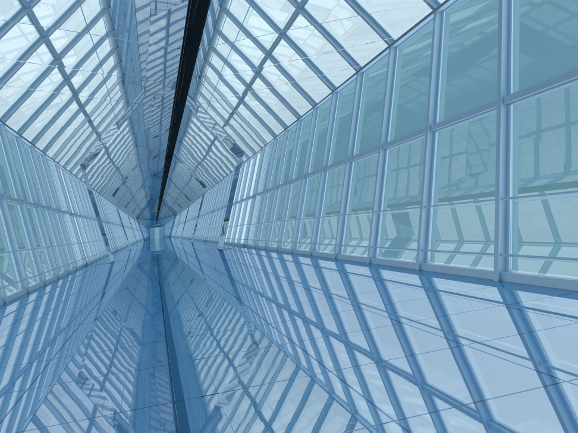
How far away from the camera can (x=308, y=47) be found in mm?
8927

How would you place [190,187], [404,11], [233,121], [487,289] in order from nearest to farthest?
[487,289], [404,11], [233,121], [190,187]

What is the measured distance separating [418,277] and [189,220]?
5548 centimetres

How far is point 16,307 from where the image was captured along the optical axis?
9742mm

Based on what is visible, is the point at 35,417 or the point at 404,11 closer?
the point at 35,417

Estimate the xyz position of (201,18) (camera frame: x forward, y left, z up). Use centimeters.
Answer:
(636, 119, 259)

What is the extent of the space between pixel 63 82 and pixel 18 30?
2.70m

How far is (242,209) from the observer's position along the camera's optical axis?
2460 centimetres

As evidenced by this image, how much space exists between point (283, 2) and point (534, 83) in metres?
46.0

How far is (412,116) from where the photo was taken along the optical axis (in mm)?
37917

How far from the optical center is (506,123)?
22.4 feet

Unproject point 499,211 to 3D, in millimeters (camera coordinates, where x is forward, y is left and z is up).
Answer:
(6690, -2658, 83)

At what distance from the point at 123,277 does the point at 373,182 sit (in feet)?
70.7

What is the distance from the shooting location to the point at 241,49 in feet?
25.8

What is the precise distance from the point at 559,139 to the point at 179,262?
130 feet

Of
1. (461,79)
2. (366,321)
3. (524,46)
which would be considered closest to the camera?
(366,321)

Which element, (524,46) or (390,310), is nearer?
(390,310)

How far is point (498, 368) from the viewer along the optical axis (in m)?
3.45

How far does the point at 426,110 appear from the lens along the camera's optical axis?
3895cm

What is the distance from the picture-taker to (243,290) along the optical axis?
339 inches

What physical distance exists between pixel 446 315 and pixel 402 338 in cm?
87

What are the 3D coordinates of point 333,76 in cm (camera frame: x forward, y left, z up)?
(1249, -114, 345)

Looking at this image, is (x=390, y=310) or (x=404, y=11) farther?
(x=404, y=11)
